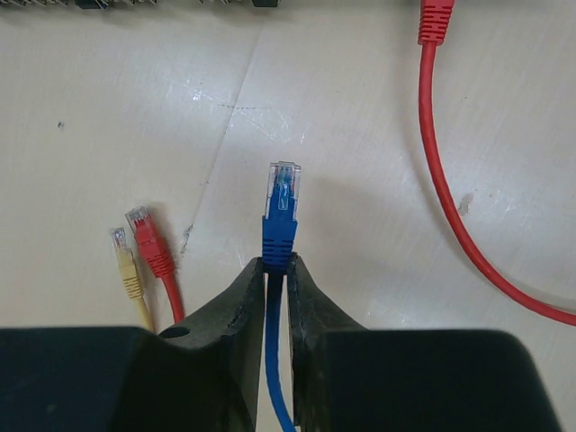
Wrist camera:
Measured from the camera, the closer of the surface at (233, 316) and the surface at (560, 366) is the surface at (233, 316).
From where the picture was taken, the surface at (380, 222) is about 20.0 centimeters away.
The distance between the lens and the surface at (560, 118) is 18.4 centimeters.
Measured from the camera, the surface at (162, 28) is 20.0 centimeters away.
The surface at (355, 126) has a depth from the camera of 19.5 centimeters.
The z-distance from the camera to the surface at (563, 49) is 17.9 centimeters.
